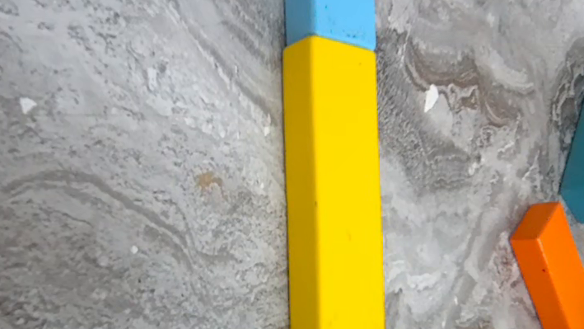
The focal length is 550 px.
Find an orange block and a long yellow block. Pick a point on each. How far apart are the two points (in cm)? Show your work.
Orange block: pixel (541, 239), depth ~ 24.7 cm
Long yellow block: pixel (327, 71), depth ~ 16.7 cm
Offset in the image plane ~ 11.5 cm
Depth offset = 24.7 - 16.7 = 8.0 cm
Straight-line distance = sqrt(offset in the image plane**2 + depth offset**2) = sqrt(11.5**2 + 8.0**2) = 14.0 cm
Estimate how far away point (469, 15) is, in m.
0.24
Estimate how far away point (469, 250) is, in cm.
23.6
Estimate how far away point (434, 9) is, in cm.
22.7
